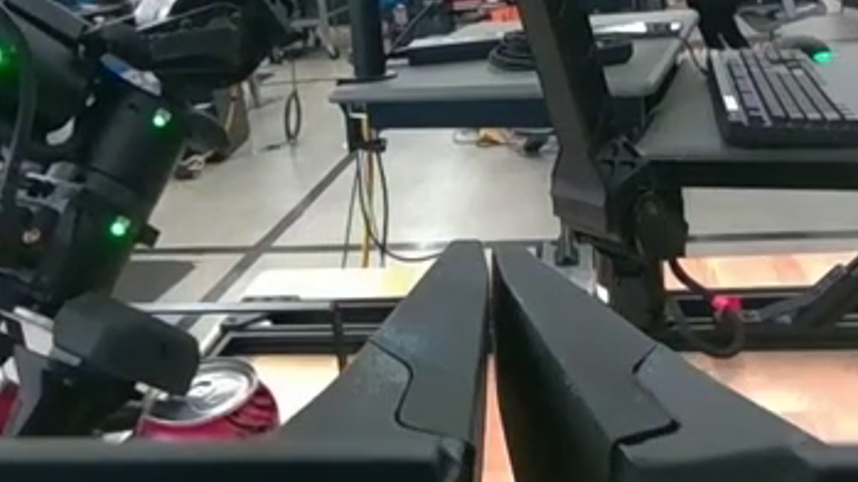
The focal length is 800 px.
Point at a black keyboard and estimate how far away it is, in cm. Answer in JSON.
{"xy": [778, 109], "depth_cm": 95.3}
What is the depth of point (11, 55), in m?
0.368
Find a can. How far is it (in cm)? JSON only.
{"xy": [224, 411], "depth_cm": 35.2}
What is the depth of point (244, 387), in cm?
36.8
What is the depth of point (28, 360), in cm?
34.9
